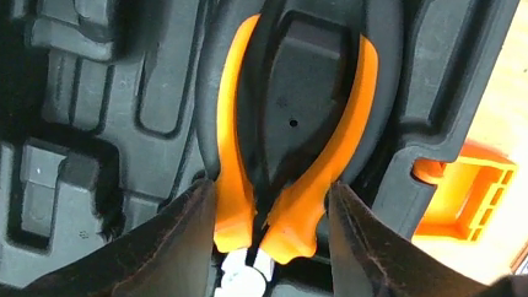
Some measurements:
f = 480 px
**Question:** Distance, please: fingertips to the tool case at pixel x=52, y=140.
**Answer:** Distance from the claw tips to the tool case at pixel x=52, y=140 is estimated at 8.0 cm.

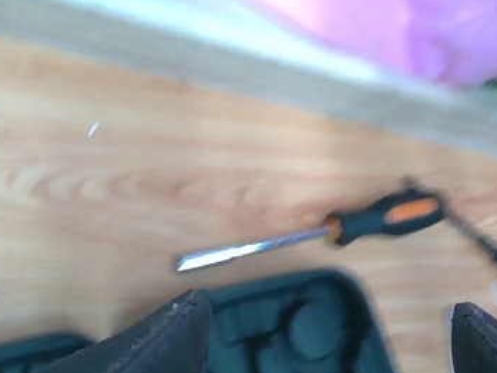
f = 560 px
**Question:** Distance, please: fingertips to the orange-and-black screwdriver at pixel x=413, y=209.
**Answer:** Distance from the claw tips to the orange-and-black screwdriver at pixel x=413, y=209 is estimated at 24.6 cm.

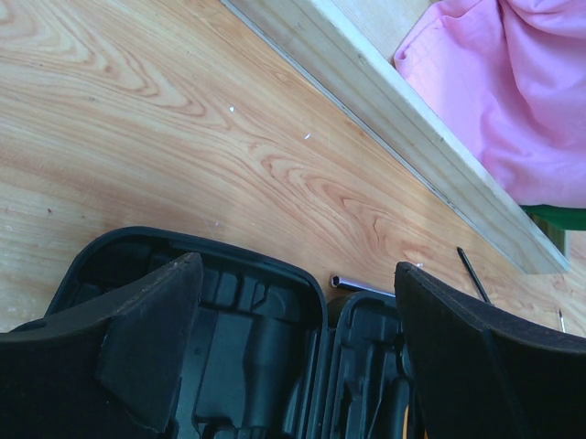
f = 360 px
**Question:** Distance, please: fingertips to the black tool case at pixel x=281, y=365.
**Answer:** Distance from the claw tips to the black tool case at pixel x=281, y=365 is estimated at 9.3 cm.

